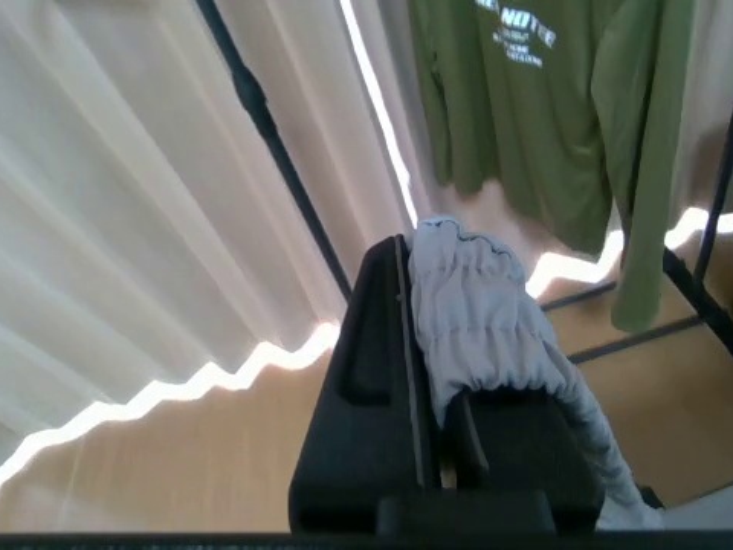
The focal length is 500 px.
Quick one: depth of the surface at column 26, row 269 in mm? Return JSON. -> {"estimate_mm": 1043}
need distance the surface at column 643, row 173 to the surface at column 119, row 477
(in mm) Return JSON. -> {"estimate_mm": 1437}
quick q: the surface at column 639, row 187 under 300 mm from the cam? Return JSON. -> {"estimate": false}
